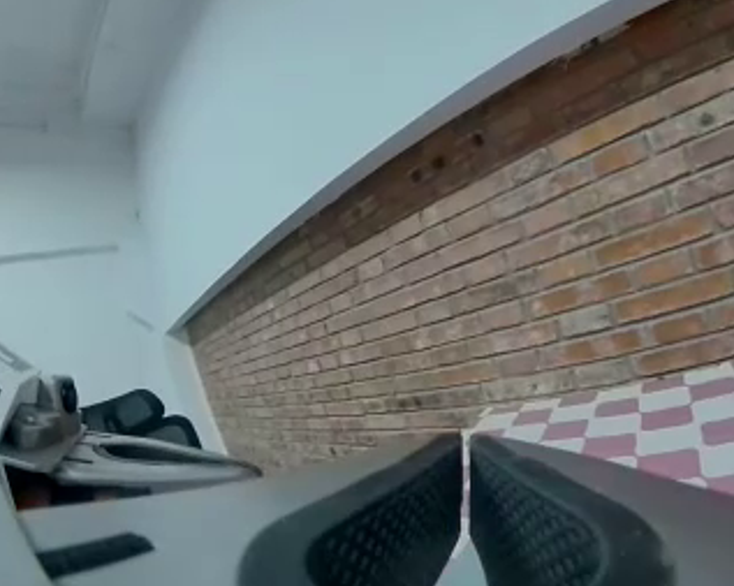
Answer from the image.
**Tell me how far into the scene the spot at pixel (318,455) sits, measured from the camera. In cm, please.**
approximately 149 cm

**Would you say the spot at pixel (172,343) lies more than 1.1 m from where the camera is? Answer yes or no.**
yes

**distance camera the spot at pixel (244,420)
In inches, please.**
approximately 80 in

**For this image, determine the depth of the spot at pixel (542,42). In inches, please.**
approximately 18 in

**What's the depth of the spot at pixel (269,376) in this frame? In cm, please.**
approximately 166 cm

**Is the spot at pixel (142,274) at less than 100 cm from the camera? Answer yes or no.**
no

